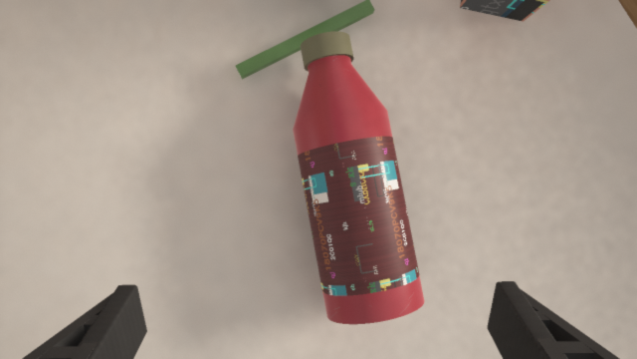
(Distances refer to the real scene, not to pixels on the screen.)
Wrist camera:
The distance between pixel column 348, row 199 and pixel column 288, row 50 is 11 cm.
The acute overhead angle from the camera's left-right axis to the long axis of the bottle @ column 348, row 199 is 79 degrees.
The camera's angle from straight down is 5 degrees.
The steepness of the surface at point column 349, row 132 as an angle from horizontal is 0 degrees.
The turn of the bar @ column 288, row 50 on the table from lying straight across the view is 28 degrees.
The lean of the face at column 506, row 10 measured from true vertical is 0 degrees.
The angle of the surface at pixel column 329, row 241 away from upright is 43 degrees.
